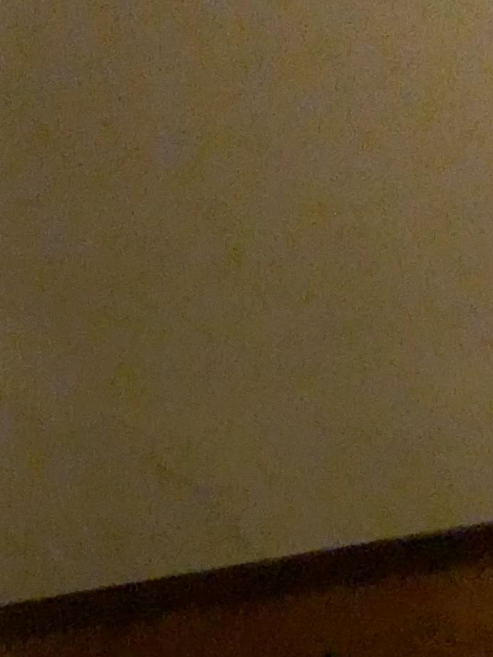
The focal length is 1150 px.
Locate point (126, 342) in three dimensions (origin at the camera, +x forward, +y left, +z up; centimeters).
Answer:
(249, 26, -3)

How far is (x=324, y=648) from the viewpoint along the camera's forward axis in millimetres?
2096

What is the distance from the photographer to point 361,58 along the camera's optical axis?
262 centimetres

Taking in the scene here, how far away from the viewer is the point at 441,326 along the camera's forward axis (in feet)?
7.62

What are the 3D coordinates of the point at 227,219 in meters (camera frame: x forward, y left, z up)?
(2.55, 0.04, 0.24)

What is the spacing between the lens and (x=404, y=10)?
265cm

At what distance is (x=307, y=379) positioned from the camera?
2352mm

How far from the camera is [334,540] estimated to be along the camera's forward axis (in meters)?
2.23

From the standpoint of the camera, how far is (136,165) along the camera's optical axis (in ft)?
8.77

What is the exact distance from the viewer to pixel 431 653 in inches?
80.3

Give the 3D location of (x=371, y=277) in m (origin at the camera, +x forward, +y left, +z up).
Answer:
(2.41, -0.26, 0.10)

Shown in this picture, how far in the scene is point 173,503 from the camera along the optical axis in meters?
2.32
